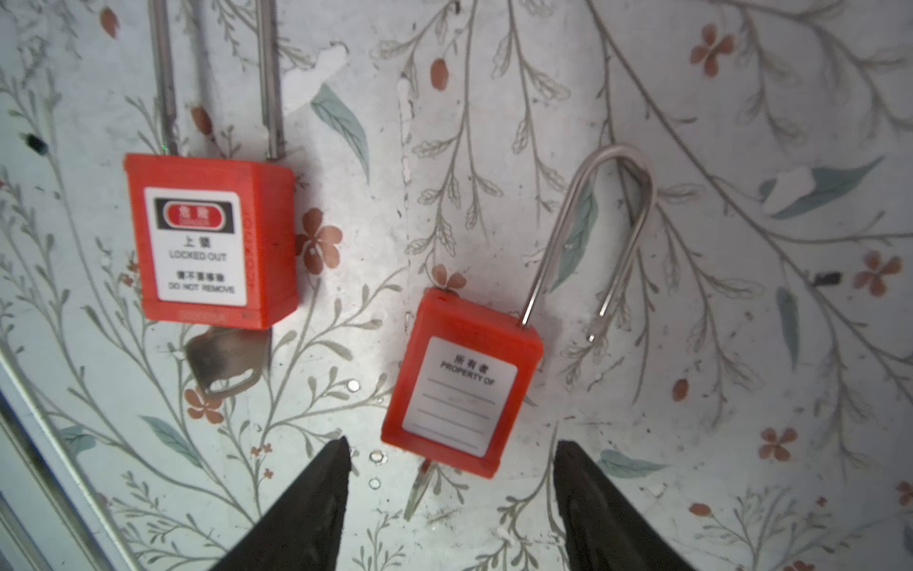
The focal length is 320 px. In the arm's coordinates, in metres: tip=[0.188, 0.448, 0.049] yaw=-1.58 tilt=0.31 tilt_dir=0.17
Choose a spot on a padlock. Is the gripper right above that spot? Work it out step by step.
Padlock: at (212, 241)
Where the gripper would land: (451, 444)
Offset right in the image ≈ -0.068 m
Offset up in the image ≈ 0.058 m
Image right, in the arm's axes = (cos(yaw), sin(yaw)) = (cos(-1.58), sin(-1.58)) = (-0.009, -1.000)
Image up, in the arm's axes = (-sin(yaw), cos(yaw)) = (1.000, -0.009)
Move = offset right × image right + offset up × image up = -0.068 × (-0.009, -1.000) + 0.058 × (1.000, -0.009) = (0.059, 0.067) m
New position = tip + move = (0.188, 0.448) + (0.059, 0.067) = (0.247, 0.515) m
Distance to move = √(0.059² + 0.067²) = 0.089 m
Lined up (within 0.02 m)? 0.089 ≥ 0.02, so no
